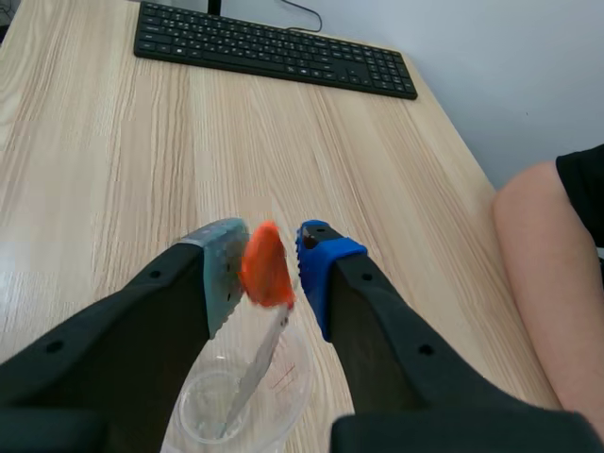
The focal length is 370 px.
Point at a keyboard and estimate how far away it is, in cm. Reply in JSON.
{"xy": [175, 35], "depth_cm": 48.9}
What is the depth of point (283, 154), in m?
0.43
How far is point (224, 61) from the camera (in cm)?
49.1
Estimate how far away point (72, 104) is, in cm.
38.7
